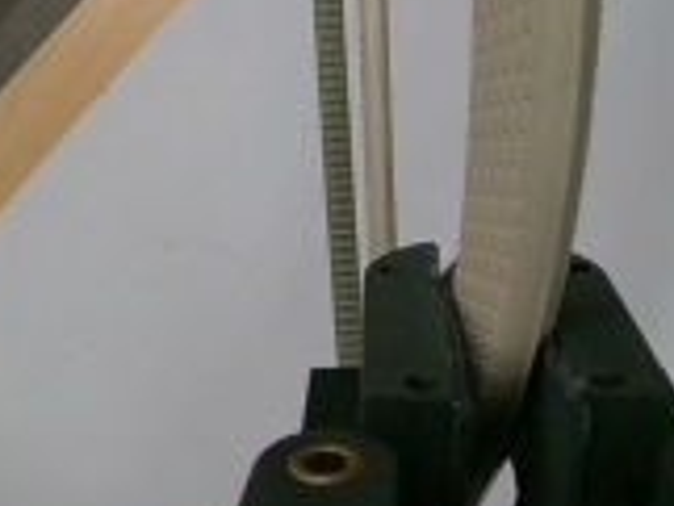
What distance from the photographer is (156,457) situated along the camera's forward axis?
329 millimetres

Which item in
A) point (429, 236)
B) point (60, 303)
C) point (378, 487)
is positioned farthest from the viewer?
point (60, 303)

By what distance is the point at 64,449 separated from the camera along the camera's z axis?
13.62 inches

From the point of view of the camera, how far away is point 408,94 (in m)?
0.370

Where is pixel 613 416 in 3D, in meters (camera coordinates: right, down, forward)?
(0.023, 0.014, 0.075)

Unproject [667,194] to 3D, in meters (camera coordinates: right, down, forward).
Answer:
(0.113, -0.020, 0.303)

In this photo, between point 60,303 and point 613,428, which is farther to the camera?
point 60,303

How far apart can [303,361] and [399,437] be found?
0.815 ft

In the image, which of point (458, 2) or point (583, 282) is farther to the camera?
point (458, 2)

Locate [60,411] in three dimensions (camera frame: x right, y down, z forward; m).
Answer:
(-0.107, 0.062, 0.355)

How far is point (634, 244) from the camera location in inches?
11.80

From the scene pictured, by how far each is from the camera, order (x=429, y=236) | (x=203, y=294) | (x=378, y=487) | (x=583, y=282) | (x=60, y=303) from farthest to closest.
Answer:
(x=60, y=303), (x=203, y=294), (x=429, y=236), (x=583, y=282), (x=378, y=487)

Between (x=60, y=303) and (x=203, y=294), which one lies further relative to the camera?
(x=60, y=303)

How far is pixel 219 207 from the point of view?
1.235 feet

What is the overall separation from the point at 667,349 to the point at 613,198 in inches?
2.33

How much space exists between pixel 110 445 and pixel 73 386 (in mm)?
34

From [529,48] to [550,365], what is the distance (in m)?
0.029

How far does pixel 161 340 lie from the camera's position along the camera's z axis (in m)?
0.354

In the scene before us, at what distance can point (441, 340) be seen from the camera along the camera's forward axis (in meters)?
0.088

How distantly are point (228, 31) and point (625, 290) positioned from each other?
23.1 cm

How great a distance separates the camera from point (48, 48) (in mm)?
511

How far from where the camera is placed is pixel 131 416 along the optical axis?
0.342 metres
